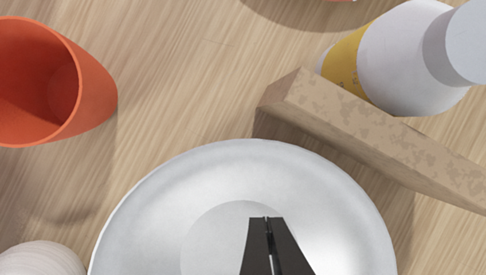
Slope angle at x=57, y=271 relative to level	64°
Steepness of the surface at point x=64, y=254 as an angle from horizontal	90°
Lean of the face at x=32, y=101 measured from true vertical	7°
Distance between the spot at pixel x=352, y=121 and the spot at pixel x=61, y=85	17 cm
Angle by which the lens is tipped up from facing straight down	6°
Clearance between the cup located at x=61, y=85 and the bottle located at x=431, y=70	12 cm
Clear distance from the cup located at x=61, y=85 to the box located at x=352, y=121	8 cm
